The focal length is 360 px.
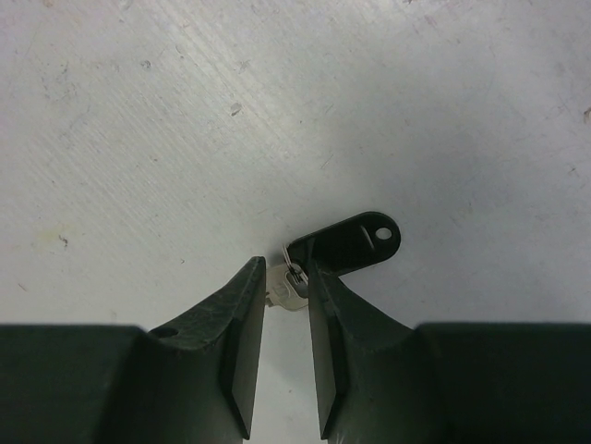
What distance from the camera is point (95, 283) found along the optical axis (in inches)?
7.38

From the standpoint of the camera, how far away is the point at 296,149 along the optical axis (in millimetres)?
136

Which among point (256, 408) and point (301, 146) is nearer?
point (301, 146)

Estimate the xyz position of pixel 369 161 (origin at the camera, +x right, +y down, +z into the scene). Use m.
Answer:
(0.028, -0.021, 0.132)

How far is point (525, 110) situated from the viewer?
115mm

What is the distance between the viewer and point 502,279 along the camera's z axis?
13.9 cm

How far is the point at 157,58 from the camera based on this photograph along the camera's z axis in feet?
0.439

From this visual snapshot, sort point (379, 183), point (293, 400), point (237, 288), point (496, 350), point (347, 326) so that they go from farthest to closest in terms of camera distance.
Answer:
point (293, 400)
point (379, 183)
point (237, 288)
point (347, 326)
point (496, 350)

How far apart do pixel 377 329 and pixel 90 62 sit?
14.4cm

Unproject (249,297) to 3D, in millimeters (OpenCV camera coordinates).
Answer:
(-12, 21, 99)

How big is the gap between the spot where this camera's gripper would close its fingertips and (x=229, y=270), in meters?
0.031

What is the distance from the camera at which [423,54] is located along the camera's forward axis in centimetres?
11.5

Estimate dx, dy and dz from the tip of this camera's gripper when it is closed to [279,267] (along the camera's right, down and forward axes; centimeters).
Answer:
(-0.3, 0.1, 0.6)

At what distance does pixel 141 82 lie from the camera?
0.456 feet

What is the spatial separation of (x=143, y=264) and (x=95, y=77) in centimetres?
8.4

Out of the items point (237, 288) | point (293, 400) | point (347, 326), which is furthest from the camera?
point (293, 400)

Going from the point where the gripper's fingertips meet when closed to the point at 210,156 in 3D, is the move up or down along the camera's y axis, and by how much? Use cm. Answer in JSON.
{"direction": "up", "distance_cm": 4.4}

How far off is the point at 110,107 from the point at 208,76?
46 mm

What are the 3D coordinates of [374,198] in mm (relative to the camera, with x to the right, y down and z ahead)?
(30, -8, 137)

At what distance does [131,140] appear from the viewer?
15.0 centimetres

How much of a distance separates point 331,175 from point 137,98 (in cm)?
8.2

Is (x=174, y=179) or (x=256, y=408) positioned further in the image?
(x=256, y=408)

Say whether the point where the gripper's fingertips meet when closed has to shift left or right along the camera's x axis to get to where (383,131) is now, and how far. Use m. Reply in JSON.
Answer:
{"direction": "right", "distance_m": 0.034}

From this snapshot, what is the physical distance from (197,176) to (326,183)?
0.053 metres

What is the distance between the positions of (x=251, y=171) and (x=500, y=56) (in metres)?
0.092

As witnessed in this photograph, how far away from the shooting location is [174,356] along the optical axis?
0.043 metres

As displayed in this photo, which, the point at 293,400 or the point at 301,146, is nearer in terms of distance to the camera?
the point at 301,146
